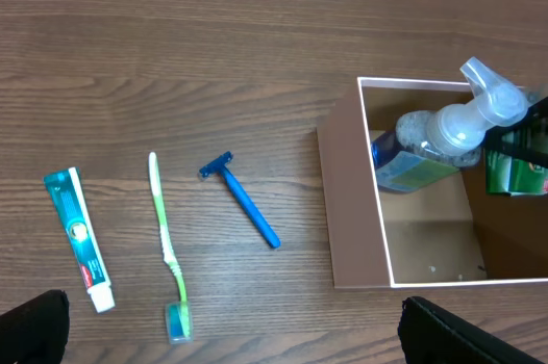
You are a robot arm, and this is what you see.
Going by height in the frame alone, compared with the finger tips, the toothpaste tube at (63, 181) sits higher.
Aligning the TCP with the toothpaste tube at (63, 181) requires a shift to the left.
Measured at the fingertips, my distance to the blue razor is 10.7 in.
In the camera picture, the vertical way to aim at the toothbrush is down.
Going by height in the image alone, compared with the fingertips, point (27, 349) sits lower.
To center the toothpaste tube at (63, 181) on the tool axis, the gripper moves 6.8 in to the left and 2.7 in down.
